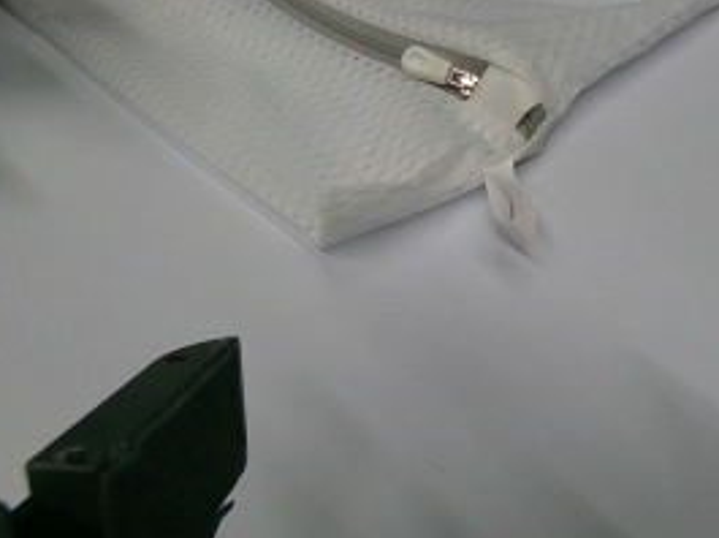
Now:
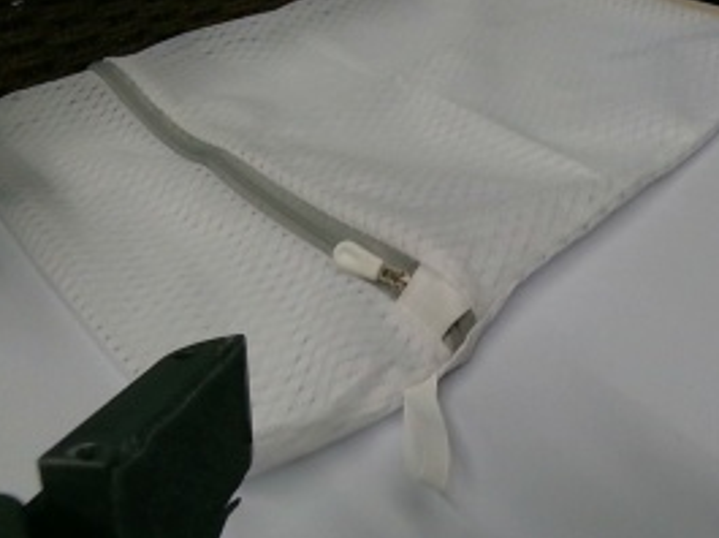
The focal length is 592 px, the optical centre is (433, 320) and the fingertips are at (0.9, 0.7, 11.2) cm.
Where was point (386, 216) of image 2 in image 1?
[451, 25]
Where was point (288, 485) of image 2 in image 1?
[379, 246]
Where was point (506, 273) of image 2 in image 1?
[572, 76]
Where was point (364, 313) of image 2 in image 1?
[437, 109]
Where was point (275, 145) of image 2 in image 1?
out of view
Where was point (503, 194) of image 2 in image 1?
[561, 14]
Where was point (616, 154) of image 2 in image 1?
out of view
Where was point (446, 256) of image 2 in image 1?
[515, 55]
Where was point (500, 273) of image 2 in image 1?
[567, 75]
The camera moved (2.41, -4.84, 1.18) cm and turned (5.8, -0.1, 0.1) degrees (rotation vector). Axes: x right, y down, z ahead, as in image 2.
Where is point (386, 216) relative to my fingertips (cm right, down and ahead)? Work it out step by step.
Same point in image 1: (451, 25)
Lens distortion: small
Without the rotation = (451, 25) rotated by (-5.8, 0.1, -0.1) degrees = (451, 96)
Shift in y = 96 - 216 = -120 px
Pixels from centre = 96 - 320 = -224 px
Depth = (focal length · move down - pixels from centre · move ahead) / shift = (592 · (-4.84) - (-224) · 1.18) / (-120) = (-2865.28 - (-264.32)) / (-120) = -2600.96 / (-120) = 21.7 cm
Right of the camera = (x - centre x) · depth / focal length = (386 - 433) · 21.7 / 592 = -1.7 cm
Down from the camera = (y - centre y) · depth / focal length = (216 - 320) · 21.7 / 592 = -3.8 cm
From the fingertips = (right, down, depth) - fingertips = (-1.7, -3.8, 21.7) - (0.9, 0.7, 11.2) = (-2.6, -4.5, 10.5) cm
If I closed now, would that point be between the fingertips? no
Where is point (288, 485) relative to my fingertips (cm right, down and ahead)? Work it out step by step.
Same point in image 1: (379, 246)
Lens distortion: small
Without the rotation = (379, 246) rotated by (-5.8, 0.1, -0.1) degrees = (380, 306)
Shift in y = 306 - 485 = -179 px
Pixels from centre = 306 - 320 = -14 px
Depth = (focal length · move down - pixels from centre · move ahead) / shift = (592 · (-4.84) - (-14) · 1.18) / (-179) = (-2865.28 - (-16.52)) / (-179) = -2848.76 / (-179) = 15.9 cm
Right of the camera = (x - centre x) · depth / focal length = (288 - 433) · 15.9 / 592 = -3.9 cm
Down from the camera = (y - centre y) · depth / focal length = (485 - 320) · 15.9 / 592 = 4.4 cm
From the fingertips = (right, down, depth) - fingertips = (-3.9, 4.4, 15.9) - (0.9, 0.7, 11.2) = (-4.8, 3.7, 4.7) cm
If I closed now, would that point be between the fingertips? no
